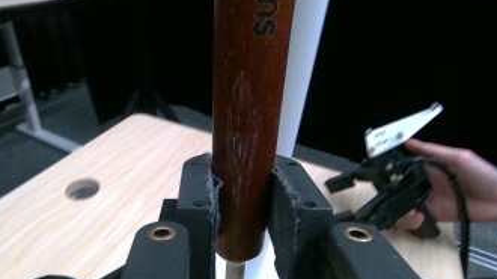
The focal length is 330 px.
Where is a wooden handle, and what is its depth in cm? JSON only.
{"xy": [253, 2], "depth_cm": 6.9}
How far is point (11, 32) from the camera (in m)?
1.467
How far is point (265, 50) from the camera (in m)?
0.073
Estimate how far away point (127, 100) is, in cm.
168.4
